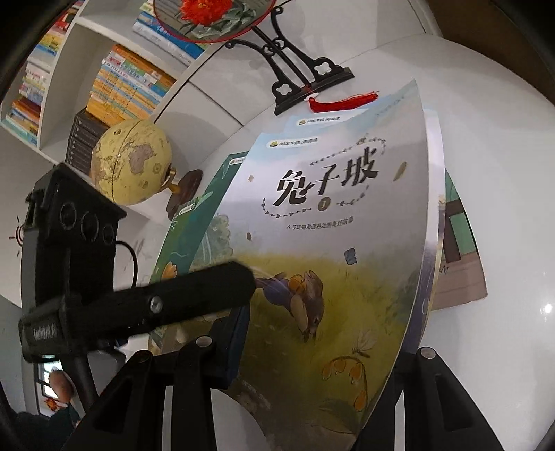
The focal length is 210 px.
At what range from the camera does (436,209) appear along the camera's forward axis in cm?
10.5

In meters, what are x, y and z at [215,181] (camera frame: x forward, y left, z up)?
(0.282, 0.090, 0.091)

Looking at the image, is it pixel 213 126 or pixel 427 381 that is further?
pixel 213 126

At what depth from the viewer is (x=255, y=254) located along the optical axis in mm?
146

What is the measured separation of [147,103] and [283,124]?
0.380 m

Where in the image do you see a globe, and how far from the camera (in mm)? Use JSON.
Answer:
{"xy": [134, 163], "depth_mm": 301}

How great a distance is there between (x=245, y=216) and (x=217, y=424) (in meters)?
0.205

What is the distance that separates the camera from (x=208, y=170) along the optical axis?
1.426ft

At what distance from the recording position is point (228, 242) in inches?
6.30

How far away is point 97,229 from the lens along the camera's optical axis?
0.398 ft

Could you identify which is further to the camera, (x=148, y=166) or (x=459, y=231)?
(x=148, y=166)

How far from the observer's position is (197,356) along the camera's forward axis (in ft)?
0.220

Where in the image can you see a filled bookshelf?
(121, 80)

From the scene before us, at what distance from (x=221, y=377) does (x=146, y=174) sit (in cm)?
39.9

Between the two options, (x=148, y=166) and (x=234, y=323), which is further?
(x=148, y=166)

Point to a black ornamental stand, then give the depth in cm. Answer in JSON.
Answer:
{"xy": [305, 80], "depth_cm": 27.5}

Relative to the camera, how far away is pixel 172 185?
44.4 cm

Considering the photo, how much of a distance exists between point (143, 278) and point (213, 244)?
0.431m

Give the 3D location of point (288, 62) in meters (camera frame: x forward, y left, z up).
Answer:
(0.250, -0.013, 0.294)

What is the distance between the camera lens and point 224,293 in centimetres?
9.3

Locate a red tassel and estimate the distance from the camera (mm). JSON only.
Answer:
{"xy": [345, 103], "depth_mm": 221}
